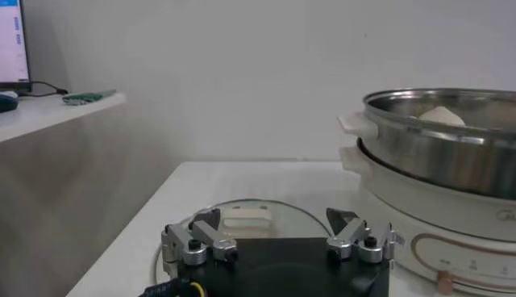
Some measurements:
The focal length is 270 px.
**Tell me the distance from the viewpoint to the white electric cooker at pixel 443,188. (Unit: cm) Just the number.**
29.7

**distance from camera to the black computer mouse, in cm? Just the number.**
45.0

